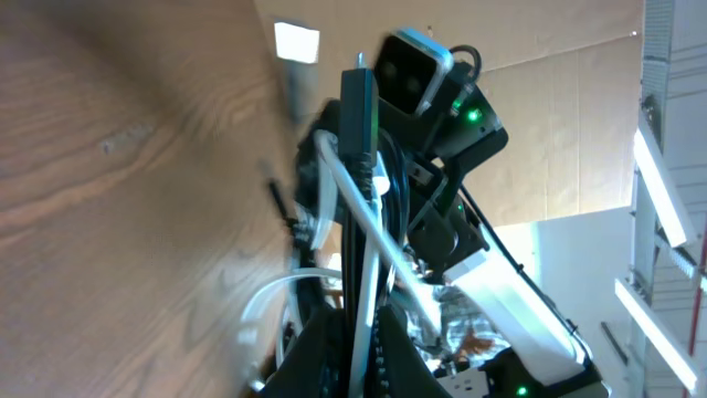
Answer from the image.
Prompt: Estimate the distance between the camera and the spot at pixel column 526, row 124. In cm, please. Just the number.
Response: 82.9

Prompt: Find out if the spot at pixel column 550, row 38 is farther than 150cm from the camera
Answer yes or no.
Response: no

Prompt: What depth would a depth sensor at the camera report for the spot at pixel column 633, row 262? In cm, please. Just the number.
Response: 364.1

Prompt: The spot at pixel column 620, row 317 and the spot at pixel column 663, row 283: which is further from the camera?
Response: spot at pixel column 620, row 317

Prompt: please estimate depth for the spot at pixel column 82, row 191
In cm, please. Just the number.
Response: 35.1

